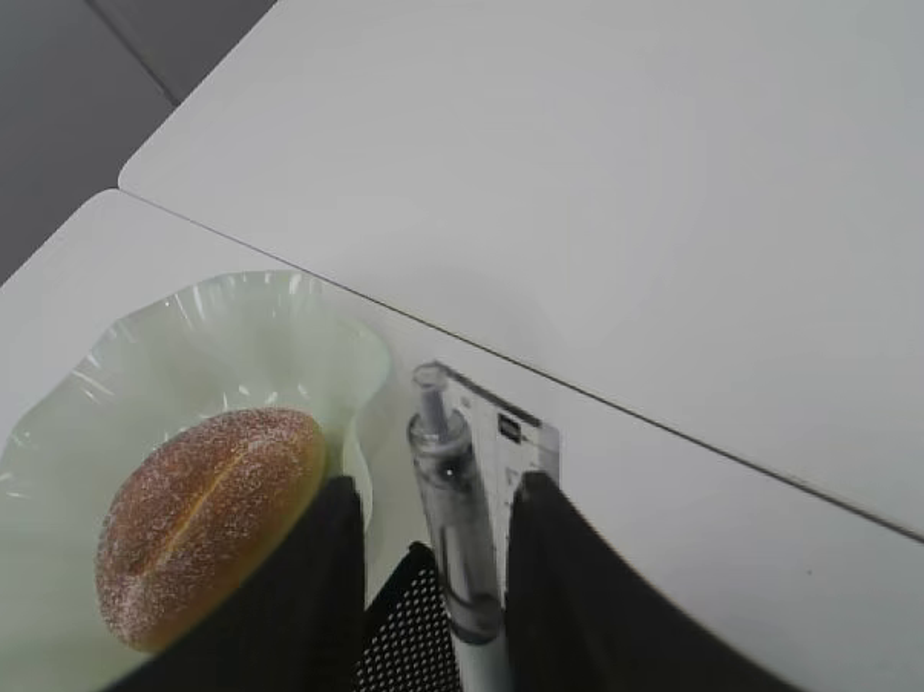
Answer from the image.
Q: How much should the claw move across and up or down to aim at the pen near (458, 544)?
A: Right: 0.004 metres; down: 0.002 metres
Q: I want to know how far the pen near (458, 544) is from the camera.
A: 0.113 metres
